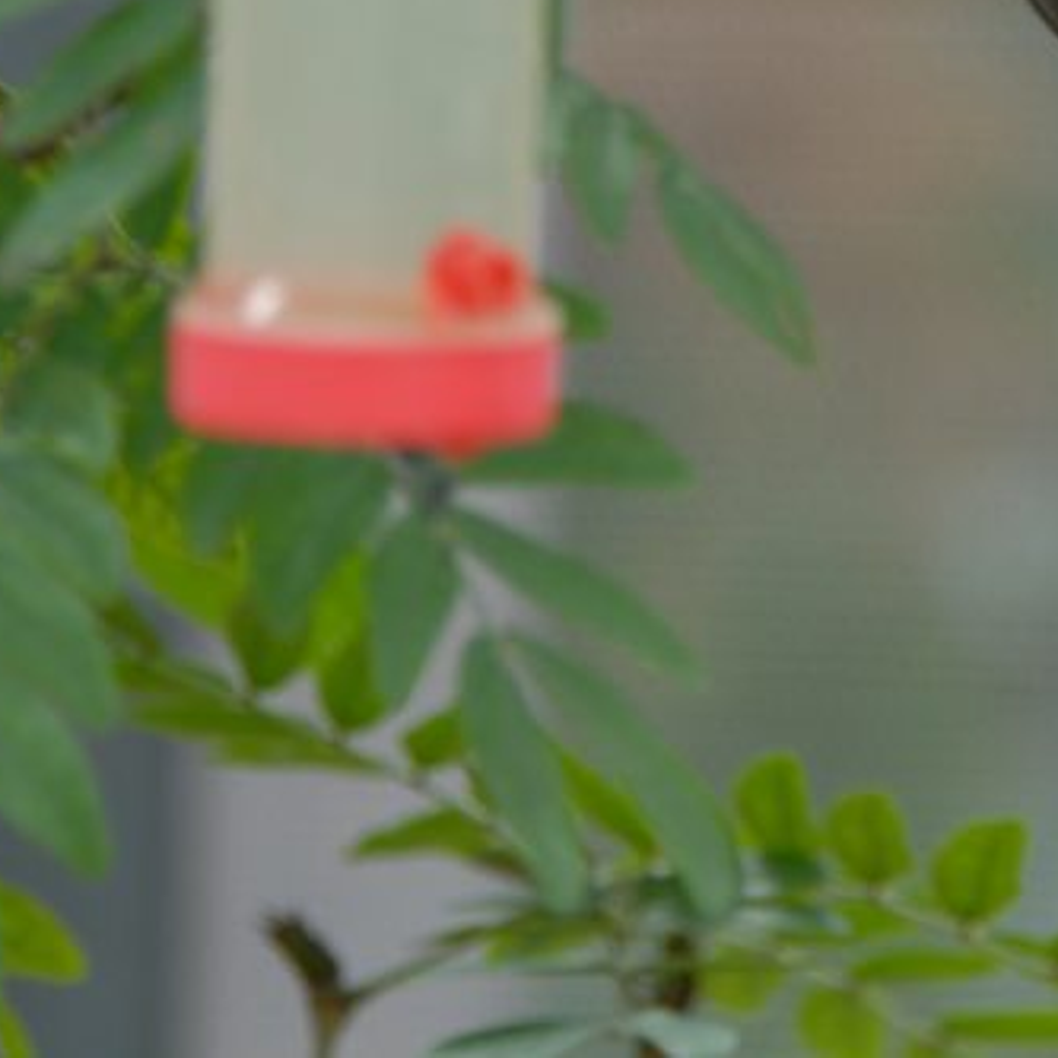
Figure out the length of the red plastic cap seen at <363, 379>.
4.6 cm

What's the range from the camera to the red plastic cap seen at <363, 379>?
64.8 cm

